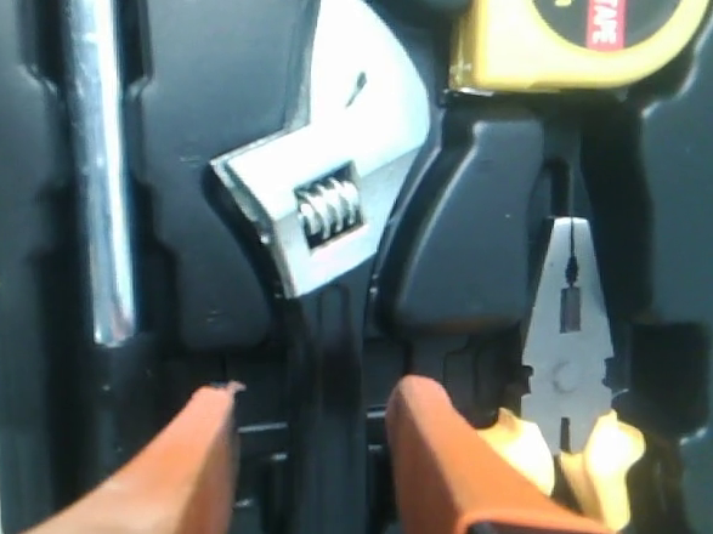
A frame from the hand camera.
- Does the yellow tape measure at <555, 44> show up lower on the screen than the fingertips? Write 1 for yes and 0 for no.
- 0
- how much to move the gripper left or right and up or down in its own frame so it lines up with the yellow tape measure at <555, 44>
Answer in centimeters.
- 5.2 cm to the right and 7.1 cm up
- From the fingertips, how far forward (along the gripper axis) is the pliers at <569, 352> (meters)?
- around 0.034 m
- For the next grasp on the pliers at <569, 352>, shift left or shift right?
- right
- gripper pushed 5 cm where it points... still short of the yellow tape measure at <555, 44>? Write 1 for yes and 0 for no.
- 0
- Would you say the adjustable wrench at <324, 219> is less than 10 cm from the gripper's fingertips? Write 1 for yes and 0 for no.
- 1
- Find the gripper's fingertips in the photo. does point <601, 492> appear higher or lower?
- lower
